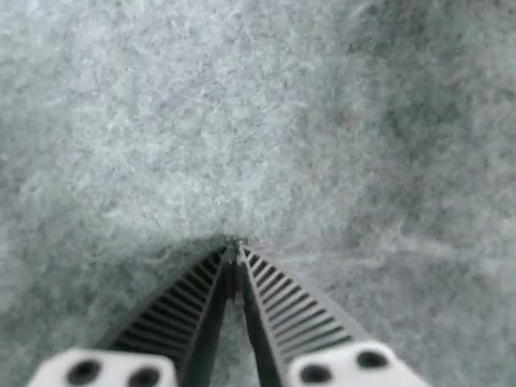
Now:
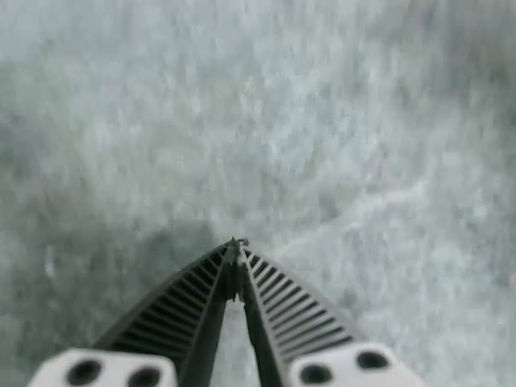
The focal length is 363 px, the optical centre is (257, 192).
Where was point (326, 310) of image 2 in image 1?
on the gripper
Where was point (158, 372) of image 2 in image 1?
on the gripper
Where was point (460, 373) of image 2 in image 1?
out of view
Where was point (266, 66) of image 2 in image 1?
[231, 90]
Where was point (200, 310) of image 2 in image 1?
on the gripper
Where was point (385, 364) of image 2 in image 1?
on the gripper
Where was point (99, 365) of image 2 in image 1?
on the gripper
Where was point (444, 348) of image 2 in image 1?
out of view
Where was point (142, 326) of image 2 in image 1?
on the gripper
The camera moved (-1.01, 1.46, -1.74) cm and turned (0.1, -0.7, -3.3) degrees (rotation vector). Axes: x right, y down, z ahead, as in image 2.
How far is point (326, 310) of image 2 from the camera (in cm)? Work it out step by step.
Match in image 1: it moves with the camera, so can't triangulate
Depth by eye ≈ 9.1 cm
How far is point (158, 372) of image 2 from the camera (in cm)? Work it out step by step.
Match in image 1: it moves with the camera, so can't triangulate
Depth by eye ≈ 7.2 cm
